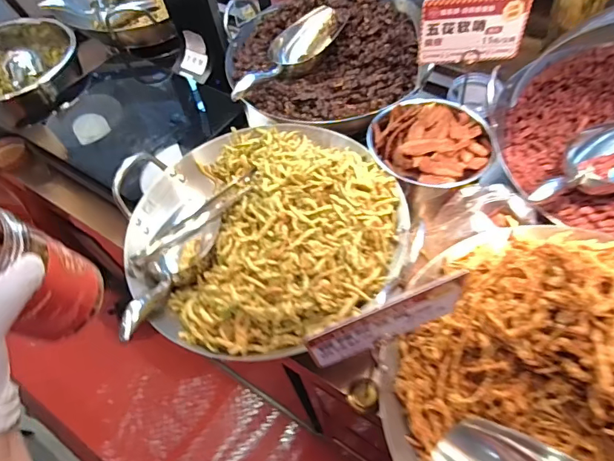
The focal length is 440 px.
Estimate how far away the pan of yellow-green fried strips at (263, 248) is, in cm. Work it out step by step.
Endpoints: (123, 242), (409, 242)
Actual size ≈ 41.2 cm
Size in the image = 409 − 123 = 286 px
Depth = focal length × actual size ÷ size in the image = 440 × 41.2 ÷ 286 = 63.4 cm
